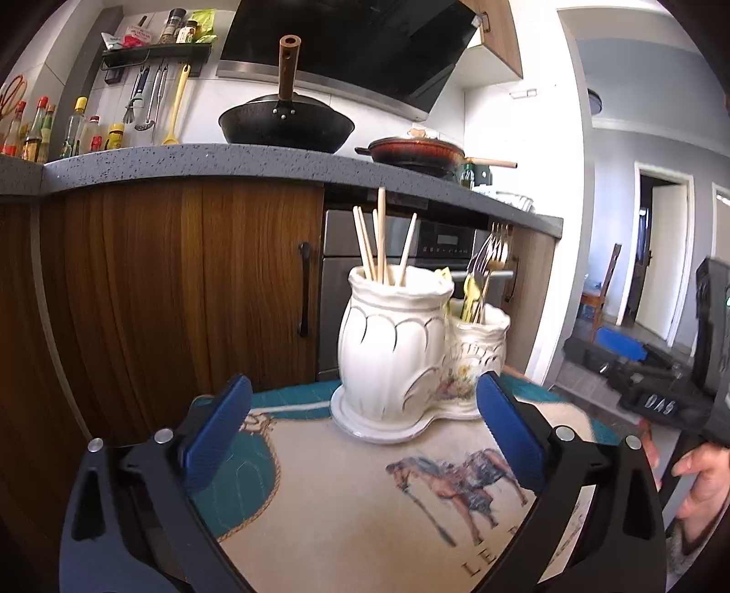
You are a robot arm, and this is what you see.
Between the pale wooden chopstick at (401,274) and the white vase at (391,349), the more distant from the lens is the pale wooden chopstick.
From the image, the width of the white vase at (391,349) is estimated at 86 mm.
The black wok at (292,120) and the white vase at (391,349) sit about 543 mm from each other.
